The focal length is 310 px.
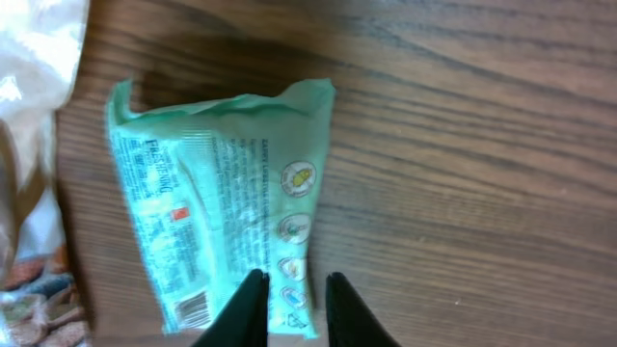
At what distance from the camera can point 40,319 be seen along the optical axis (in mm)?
140

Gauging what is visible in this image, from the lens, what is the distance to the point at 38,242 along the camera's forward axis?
0.424 ft

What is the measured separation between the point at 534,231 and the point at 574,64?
0.238ft

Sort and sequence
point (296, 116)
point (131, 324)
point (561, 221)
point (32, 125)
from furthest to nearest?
point (131, 324) → point (561, 221) → point (32, 125) → point (296, 116)

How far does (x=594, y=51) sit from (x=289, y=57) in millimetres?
108

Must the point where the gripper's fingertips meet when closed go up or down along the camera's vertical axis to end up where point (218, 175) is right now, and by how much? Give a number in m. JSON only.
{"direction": "up", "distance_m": 0.034}

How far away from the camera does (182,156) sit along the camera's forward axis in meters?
0.098

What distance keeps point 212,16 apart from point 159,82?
3.2cm

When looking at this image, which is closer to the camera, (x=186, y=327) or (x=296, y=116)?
(x=296, y=116)

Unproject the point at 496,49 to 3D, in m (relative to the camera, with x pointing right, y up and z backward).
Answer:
(0.068, 0.044, -0.110)

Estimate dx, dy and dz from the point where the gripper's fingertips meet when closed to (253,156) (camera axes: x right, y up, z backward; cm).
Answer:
(-1.6, 4.0, -0.3)

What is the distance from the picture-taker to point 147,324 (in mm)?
172

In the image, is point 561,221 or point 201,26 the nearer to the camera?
point 201,26

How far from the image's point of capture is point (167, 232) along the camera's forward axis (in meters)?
0.113

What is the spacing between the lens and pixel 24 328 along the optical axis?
136mm

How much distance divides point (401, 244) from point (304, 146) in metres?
0.077

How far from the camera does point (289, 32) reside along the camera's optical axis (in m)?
0.110

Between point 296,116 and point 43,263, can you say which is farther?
point 43,263

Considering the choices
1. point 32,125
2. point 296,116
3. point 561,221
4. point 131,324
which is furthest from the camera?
point 131,324

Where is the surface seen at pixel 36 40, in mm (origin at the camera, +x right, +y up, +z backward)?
(-81, 40, -93)

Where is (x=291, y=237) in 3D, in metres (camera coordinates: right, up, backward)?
(-0.005, -0.024, -0.113)

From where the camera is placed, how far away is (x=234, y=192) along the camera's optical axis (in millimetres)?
105

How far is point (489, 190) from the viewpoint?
5.22 inches

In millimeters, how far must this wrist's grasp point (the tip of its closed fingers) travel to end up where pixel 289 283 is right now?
33

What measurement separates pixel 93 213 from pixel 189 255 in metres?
0.060

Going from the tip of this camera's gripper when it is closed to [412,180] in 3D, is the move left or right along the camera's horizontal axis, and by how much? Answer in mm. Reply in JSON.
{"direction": "right", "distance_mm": 45}
